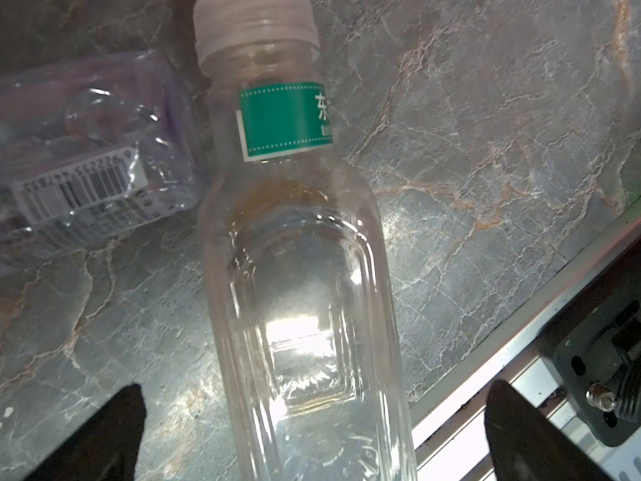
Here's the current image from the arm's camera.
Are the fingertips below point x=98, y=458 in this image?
No.
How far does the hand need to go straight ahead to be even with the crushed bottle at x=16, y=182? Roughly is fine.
Approx. 1 inch.
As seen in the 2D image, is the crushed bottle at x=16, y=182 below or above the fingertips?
In the 2D image, the crushed bottle at x=16, y=182 is above the fingertips.
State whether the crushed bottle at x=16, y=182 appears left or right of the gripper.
Pretty sure it's left.
